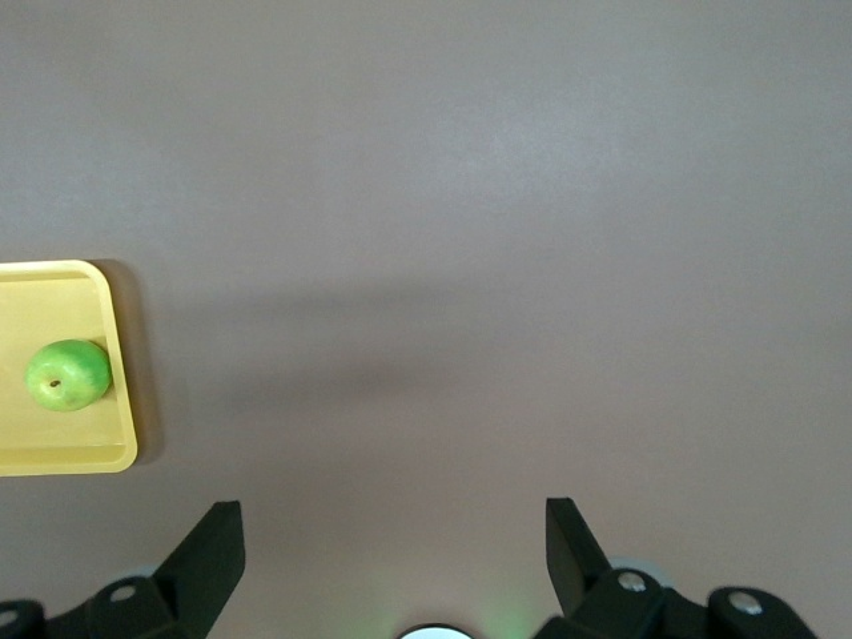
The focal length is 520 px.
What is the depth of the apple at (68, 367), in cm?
59.4
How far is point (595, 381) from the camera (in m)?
0.616
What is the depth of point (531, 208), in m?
0.577
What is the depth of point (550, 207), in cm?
57.6
